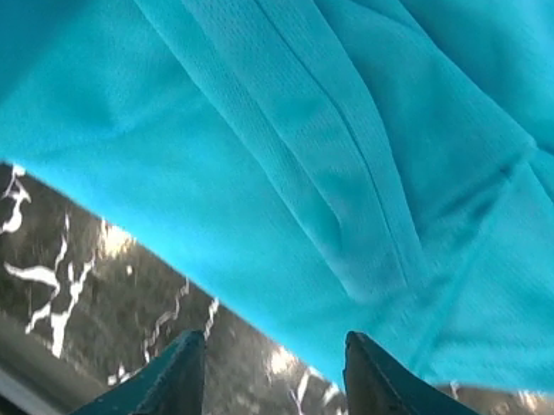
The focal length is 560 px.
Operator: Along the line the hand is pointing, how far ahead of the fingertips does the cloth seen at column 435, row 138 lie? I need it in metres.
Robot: 0.049 metres.
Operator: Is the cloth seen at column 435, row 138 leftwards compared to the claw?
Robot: No.
